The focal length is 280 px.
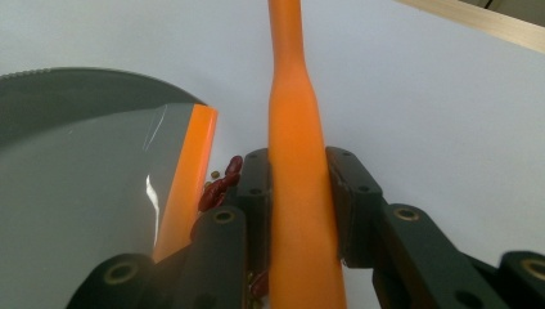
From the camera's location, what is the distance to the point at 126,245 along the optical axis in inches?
5.45

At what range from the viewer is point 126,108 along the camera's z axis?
0.197 m

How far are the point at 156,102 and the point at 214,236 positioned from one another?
164 millimetres

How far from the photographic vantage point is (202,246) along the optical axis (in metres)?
0.060

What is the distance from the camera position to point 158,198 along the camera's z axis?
0.534ft

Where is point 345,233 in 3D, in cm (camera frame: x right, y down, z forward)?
(2.1, 2.3, 8.0)

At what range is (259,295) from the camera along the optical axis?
10.9 centimetres

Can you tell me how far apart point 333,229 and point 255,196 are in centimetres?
2.7

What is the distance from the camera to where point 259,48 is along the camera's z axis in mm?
249

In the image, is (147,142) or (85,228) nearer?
(85,228)

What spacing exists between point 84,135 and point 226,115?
9.4cm

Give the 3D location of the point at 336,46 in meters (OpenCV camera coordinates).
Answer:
(0.058, -0.097, 0.252)

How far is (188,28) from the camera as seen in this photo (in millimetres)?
264

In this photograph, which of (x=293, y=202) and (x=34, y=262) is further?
(x=34, y=262)

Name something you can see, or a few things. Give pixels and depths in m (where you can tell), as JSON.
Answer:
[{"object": "orange handle", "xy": [296, 187], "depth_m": 0.092}, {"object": "beans", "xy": [219, 188]}]

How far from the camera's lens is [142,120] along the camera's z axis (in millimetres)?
194

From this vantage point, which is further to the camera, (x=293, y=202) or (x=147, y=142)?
(x=147, y=142)

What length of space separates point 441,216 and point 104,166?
0.203 metres
